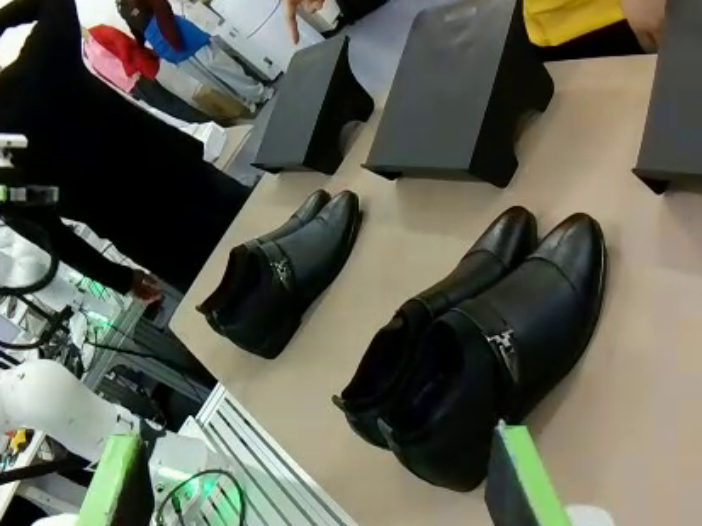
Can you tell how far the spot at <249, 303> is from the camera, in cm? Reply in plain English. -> The spot at <249, 303> is at a depth of 82.0cm.
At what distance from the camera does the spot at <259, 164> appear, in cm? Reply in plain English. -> In camera coordinates, the spot at <259, 164> has a depth of 114.7cm.
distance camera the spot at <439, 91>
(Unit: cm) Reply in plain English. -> Seen from the camera, the spot at <439, 91> lies at a depth of 74.0cm.
